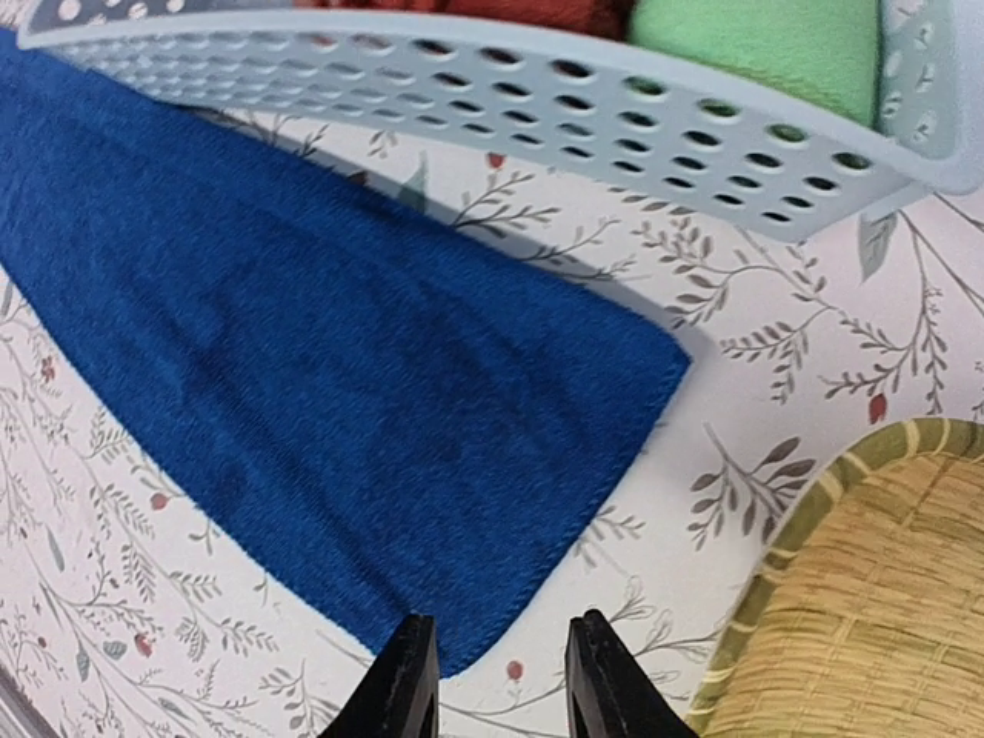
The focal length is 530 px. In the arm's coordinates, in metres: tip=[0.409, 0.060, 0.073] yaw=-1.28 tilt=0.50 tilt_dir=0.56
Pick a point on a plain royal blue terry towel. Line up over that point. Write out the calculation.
Plain royal blue terry towel: pixel (405, 414)
Where the gripper would land: (529, 542)
Error right in the image: about -0.039 m
Error up in the image: about 0.040 m
Image right, in the arm's axes = (cos(yaw), sin(yaw)) = (cos(-1.28), sin(-1.28)) = (0.287, -0.958)
Image up, in the arm's axes = (-sin(yaw), cos(yaw)) = (0.958, 0.287)
Move = error right * image right + error up * image up = -0.039 * (0.287, -0.958) + 0.040 * (0.958, 0.287) = (0.027, 0.049) m
New position = tip + move = (0.409, 0.060) + (0.027, 0.049) = (0.436, 0.109) m
Length of the move = sqrt(0.027^2 + 0.049^2) = 0.056 m
Lined up already (within 0.02 m)? 0.056 >= 0.02, so no
